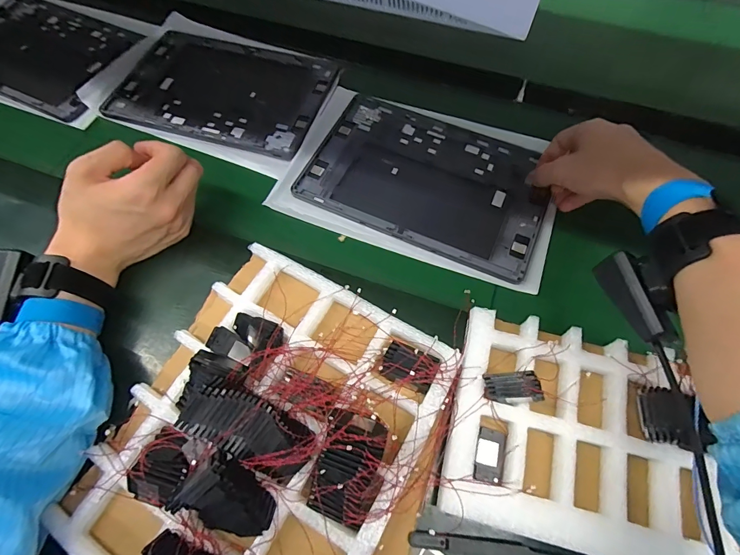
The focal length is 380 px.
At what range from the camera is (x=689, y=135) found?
463mm

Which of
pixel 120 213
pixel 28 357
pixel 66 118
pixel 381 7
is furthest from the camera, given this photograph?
pixel 66 118

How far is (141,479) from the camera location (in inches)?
9.83

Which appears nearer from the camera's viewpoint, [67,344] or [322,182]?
[67,344]

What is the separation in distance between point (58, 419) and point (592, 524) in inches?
14.51

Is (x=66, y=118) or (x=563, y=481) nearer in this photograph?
(x=563, y=481)

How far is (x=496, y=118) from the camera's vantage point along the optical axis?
0.460 meters

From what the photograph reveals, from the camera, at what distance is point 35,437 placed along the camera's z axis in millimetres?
240

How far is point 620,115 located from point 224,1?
836 mm

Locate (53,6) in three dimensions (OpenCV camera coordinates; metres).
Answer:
(-0.462, -0.396, 0.551)

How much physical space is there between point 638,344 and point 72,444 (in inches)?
16.95

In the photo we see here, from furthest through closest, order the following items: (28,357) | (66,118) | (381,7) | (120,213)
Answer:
(66,118) > (381,7) > (120,213) > (28,357)

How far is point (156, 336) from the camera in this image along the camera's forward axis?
0.337m

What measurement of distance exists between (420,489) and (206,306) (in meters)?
0.236

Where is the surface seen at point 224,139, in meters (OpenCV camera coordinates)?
(-0.169, -0.161, 0.441)

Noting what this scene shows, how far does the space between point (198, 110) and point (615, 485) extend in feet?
1.832

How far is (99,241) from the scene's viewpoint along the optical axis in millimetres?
315

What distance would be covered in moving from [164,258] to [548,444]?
0.381m

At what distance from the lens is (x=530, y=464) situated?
0.954 ft

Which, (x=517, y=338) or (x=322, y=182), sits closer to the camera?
(x=517, y=338)

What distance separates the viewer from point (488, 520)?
25.5 cm

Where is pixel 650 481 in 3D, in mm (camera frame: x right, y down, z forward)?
(209, 152, 281)

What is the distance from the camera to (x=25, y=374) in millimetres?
261
